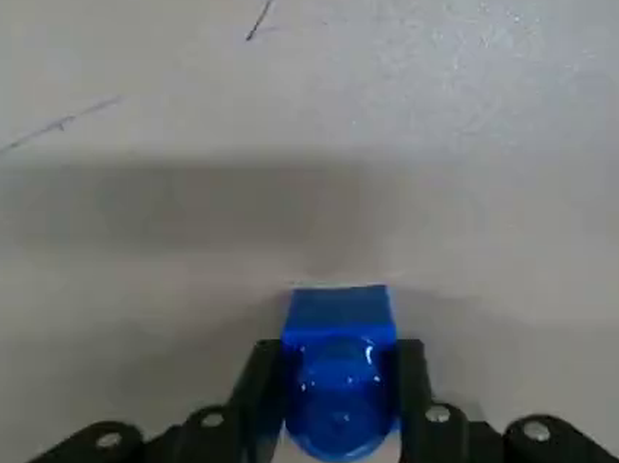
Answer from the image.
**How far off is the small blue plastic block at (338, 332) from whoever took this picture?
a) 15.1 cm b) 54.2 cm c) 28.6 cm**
a) 15.1 cm

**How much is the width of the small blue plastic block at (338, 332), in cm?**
2.3 cm

